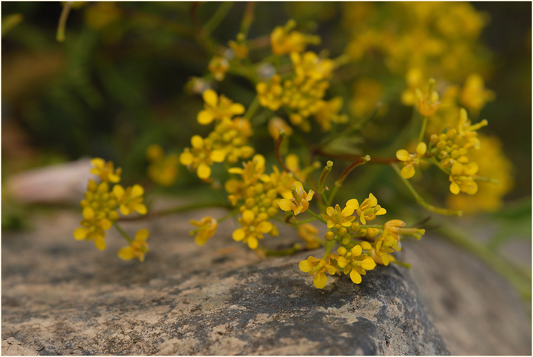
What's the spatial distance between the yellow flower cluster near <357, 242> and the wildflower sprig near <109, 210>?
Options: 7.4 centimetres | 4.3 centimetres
7.4 centimetres
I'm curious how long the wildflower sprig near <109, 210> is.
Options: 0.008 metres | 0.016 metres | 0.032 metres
0.032 metres
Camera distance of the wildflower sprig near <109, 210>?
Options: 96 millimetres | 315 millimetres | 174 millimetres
174 millimetres
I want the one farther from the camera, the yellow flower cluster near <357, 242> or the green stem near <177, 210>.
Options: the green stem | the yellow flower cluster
the green stem
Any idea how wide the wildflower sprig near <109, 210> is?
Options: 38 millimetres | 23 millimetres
23 millimetres
